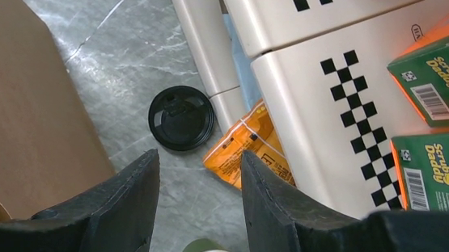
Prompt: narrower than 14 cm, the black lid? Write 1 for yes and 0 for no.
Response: 1

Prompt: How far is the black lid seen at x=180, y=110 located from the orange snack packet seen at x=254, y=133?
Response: 11.0 cm.

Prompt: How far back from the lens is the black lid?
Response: 45.4 cm.

